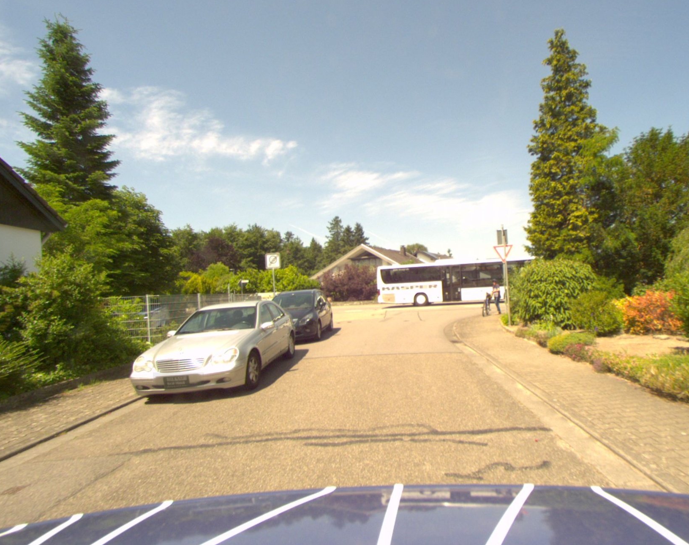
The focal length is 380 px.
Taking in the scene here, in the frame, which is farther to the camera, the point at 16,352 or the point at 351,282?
the point at 351,282

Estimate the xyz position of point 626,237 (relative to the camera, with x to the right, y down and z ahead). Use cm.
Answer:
(1090, -136, 1343)

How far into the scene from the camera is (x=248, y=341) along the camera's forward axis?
6937 mm

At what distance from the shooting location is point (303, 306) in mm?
14948

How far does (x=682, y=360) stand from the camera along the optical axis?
569cm

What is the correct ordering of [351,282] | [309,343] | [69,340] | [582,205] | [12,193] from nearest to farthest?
[69,340]
[12,193]
[309,343]
[582,205]
[351,282]

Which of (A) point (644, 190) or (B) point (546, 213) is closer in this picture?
(A) point (644, 190)

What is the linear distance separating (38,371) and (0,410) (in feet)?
5.82

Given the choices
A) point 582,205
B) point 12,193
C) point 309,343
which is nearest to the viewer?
point 12,193

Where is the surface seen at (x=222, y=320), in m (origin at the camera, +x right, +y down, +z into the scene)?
(-2.61, 1.10, 9.05)

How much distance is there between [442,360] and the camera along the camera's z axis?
828 centimetres

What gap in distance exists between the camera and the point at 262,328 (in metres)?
7.51

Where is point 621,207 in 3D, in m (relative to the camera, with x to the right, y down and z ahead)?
(11.77, -2.75, 14.87)

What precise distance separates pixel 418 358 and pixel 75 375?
6652 mm

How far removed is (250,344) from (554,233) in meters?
14.3

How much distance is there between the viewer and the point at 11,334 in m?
7.50

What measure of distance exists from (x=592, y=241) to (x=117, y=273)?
64.3 feet

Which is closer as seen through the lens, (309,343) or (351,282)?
(309,343)

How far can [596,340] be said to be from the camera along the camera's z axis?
7.85 m

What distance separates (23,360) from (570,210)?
1745 centimetres

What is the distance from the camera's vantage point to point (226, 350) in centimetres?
637

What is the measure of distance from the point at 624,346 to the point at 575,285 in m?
2.46

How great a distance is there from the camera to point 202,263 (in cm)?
6946
